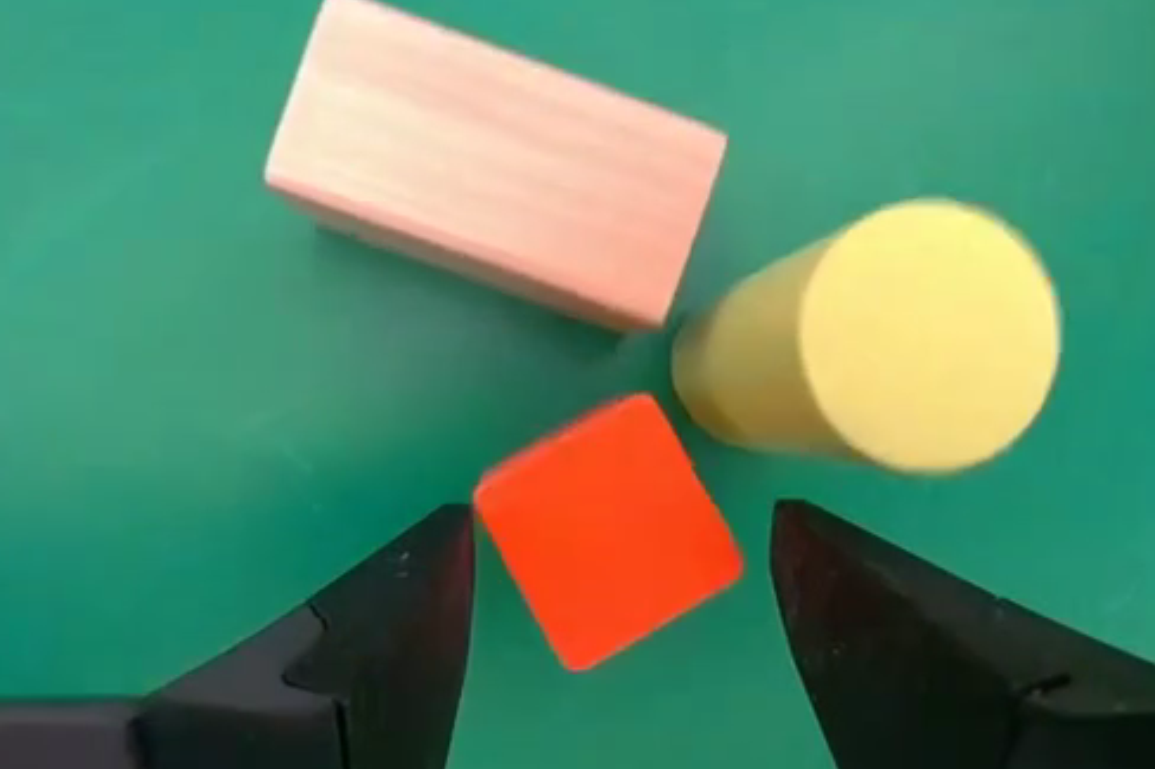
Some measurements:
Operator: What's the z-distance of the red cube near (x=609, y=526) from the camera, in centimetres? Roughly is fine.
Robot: about 10cm
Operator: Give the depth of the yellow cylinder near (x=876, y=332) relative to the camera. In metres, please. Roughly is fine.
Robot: about 0.08m
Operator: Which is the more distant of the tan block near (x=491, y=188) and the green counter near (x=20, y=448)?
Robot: the green counter
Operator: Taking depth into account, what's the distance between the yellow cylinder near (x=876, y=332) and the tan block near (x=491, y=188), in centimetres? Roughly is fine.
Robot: about 5cm
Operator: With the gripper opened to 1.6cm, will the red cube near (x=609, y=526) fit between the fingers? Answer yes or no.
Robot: no
